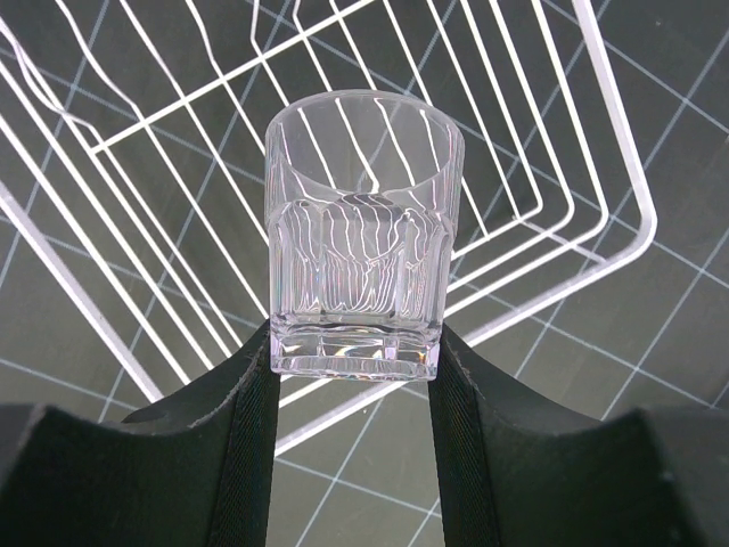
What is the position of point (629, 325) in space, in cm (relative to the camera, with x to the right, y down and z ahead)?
(24.4, 4.6, 41.1)

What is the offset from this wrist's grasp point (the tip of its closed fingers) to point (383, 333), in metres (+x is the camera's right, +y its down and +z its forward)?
(0.008, -0.004, -0.040)

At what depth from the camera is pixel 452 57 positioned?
0.334 metres

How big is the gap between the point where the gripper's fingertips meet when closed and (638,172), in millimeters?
204

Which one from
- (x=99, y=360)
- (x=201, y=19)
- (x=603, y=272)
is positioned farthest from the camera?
(x=99, y=360)

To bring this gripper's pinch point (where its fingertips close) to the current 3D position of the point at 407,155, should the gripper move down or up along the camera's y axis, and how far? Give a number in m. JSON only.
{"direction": "up", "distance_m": 0.049}

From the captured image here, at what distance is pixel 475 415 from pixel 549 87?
0.342 meters

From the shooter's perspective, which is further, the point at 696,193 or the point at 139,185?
the point at 696,193

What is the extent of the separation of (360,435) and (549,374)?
7.22 inches

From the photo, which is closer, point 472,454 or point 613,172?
point 472,454

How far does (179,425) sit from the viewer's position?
0.224 ft

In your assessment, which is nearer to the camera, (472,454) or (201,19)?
(472,454)

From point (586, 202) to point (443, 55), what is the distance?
0.557 ft

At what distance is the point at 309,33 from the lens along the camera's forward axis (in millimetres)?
316

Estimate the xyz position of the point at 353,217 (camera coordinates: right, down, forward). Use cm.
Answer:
(-0.3, -1.4, 11.0)

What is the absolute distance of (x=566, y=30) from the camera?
340 millimetres

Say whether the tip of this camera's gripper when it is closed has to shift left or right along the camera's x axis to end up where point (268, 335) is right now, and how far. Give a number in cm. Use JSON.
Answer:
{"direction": "left", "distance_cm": 2.4}

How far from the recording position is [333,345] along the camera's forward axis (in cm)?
10.8

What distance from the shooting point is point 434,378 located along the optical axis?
12.0cm

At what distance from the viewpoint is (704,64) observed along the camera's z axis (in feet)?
1.182

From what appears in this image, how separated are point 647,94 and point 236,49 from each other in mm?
325

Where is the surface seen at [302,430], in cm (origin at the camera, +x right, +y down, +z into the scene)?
(-5.5, 13.5, 39.0)

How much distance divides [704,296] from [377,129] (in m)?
0.440

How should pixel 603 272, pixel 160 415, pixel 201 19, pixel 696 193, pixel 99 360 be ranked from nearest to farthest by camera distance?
pixel 160 415, pixel 603 272, pixel 201 19, pixel 99 360, pixel 696 193

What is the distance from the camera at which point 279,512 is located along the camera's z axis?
1.357 feet

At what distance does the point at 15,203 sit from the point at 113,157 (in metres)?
0.078

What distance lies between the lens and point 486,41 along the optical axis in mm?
334
